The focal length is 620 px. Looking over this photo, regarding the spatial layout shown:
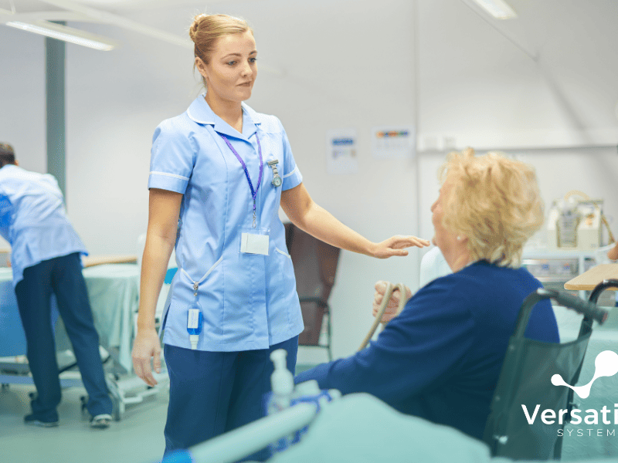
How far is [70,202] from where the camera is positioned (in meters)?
5.37

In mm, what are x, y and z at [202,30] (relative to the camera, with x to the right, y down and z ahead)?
(-249, -467, 1437)

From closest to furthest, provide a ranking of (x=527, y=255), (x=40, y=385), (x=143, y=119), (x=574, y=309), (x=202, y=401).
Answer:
(x=574, y=309) < (x=202, y=401) < (x=40, y=385) < (x=527, y=255) < (x=143, y=119)

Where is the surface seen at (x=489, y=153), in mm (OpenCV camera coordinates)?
(328, -141, 1143)

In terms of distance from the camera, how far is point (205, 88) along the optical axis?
1.57 meters

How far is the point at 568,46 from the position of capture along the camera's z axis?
14.6 ft

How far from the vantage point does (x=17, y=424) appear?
10.9 ft

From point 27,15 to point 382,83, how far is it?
8.39 ft

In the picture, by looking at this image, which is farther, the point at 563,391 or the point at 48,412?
the point at 48,412

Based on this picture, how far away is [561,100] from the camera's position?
14.8ft

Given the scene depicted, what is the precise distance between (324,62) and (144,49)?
155 cm

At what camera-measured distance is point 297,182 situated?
1690mm

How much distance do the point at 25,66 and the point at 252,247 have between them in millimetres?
4707

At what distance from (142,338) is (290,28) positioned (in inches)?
158

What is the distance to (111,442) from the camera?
3073 mm

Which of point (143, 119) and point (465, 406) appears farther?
point (143, 119)

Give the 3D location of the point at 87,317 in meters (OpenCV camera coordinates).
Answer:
(-1.22, 0.48, 3.40)

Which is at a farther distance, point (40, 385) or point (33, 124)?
point (33, 124)

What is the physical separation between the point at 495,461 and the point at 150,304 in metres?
0.80

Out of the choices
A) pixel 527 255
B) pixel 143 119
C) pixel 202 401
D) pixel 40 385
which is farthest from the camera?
pixel 143 119

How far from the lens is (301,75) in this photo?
492cm

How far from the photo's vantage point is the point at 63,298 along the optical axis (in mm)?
3329

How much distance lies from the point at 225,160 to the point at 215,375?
50cm
